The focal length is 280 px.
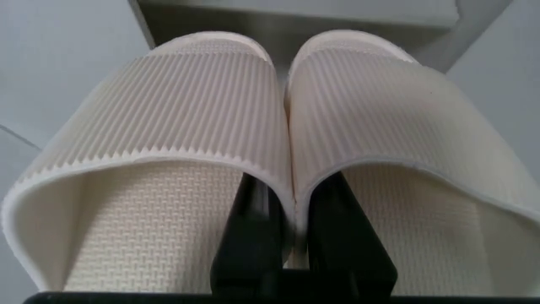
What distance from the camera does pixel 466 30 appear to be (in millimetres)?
172

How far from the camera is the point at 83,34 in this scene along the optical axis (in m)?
0.204

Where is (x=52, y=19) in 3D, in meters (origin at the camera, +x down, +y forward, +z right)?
(-0.095, 0.195, -0.155)

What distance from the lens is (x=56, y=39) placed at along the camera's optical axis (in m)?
0.211

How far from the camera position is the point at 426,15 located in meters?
0.165

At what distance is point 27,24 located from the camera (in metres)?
0.202

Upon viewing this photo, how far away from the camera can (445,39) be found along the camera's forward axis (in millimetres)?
178

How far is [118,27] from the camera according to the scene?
19.5cm

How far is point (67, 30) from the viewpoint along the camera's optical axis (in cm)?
20.3

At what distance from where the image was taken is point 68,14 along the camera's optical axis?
190mm
